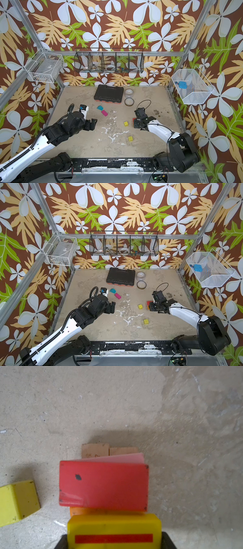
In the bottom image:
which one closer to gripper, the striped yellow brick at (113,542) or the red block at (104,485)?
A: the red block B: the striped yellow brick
B
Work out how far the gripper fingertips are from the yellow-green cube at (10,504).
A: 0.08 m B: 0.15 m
A
